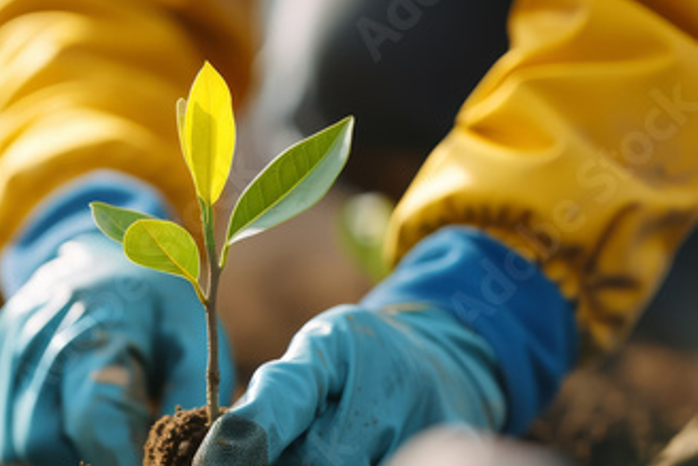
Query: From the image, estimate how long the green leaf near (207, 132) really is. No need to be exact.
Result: 6 cm
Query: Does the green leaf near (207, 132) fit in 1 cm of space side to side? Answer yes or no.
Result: No
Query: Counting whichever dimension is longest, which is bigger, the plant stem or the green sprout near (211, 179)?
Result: The green sprout
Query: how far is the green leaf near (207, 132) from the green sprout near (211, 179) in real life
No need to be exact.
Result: 2 cm
